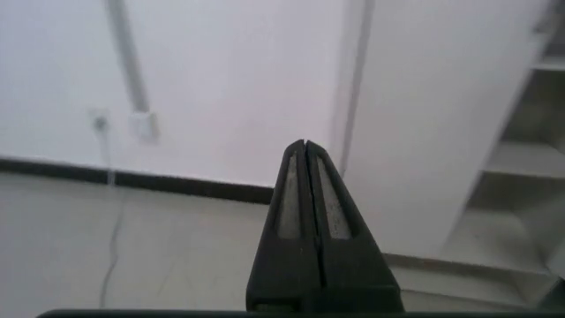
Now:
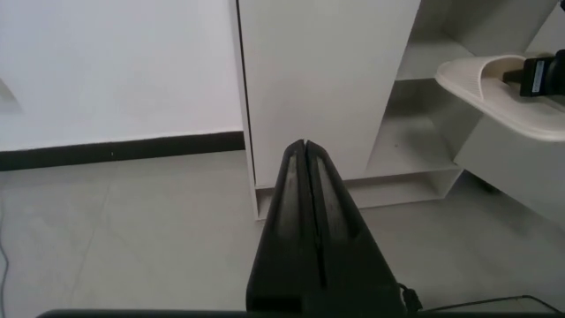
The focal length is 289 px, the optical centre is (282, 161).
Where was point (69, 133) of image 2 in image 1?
[185, 167]
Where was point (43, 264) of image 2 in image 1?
[140, 269]
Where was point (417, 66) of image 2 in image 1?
[507, 163]
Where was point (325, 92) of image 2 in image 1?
[417, 171]
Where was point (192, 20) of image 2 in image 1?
[307, 98]
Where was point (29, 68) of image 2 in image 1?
[178, 115]
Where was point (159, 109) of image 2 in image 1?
[260, 161]
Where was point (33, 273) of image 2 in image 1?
[132, 274]
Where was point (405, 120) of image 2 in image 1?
[489, 213]
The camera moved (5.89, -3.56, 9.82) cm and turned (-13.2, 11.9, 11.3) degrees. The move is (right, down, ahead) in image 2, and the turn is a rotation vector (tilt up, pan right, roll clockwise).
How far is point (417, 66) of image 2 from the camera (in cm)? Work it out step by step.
Match in image 1: (507, 163)
Lens distortion: small
With the camera's turn undone = (507, 163) rotated by (13.2, -11.9, -11.3) degrees = (420, 64)
Shift in x = 420 - 417 = 3 px, too small to triangulate
Depth: about 60.4 cm
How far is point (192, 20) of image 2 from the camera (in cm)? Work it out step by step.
Match in image 1: (307, 98)
Lens distortion: small
With the camera's turn undone = (307, 98) rotated by (13.2, -11.9, -11.3) degrees = (225, 25)
Shift in x = 225 - 192 = 33 px
Pixels from centre = 225 - 282 = -57 px
Depth = (focal length * move right - pixels from centre * move ahead) / shift = (289 * 5.89 - (-57) * 9.82) / 33 = (1702.21 - (-559.74)) / 33 = 2261.95 / 33 = 68.5 cm
